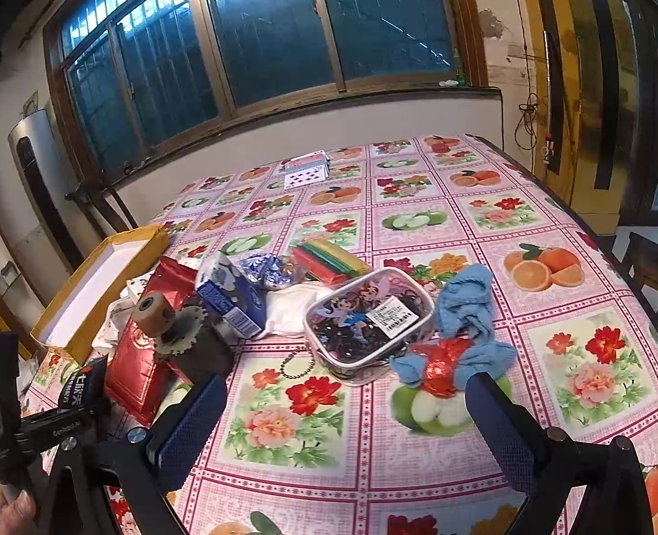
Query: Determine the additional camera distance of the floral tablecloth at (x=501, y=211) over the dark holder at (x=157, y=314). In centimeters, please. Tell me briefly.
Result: Estimated 14 cm.
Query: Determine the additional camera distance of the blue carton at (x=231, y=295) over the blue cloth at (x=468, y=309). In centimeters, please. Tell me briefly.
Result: Estimated 5 cm.
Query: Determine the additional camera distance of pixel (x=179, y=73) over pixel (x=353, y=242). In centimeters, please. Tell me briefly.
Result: Estimated 94 cm.
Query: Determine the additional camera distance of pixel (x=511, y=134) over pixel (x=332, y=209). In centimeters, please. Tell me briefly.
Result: Estimated 72 cm.
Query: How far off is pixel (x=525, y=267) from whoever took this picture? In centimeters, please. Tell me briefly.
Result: The depth is 24 cm.
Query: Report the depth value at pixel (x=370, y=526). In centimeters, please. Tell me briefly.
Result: Maybe 11 cm.
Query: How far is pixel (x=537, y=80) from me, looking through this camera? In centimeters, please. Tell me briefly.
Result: I'd estimate 92 cm.
